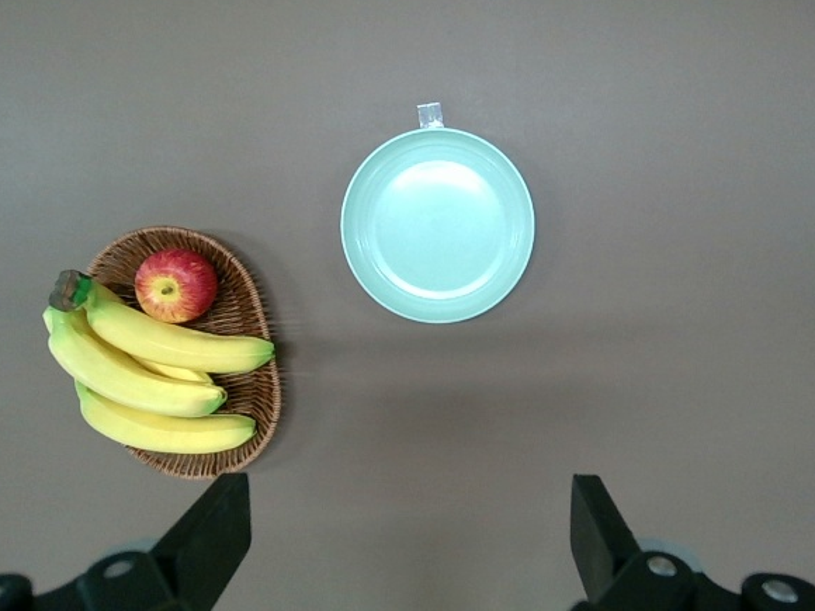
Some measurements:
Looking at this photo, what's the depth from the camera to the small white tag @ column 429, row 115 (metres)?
0.563

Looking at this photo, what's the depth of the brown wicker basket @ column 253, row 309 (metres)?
0.572

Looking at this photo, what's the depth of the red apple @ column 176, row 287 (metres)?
0.533

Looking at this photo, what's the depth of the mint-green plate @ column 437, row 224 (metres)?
0.569

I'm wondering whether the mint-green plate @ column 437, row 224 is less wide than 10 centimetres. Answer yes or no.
No.

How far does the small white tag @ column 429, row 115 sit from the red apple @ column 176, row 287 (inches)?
12.0

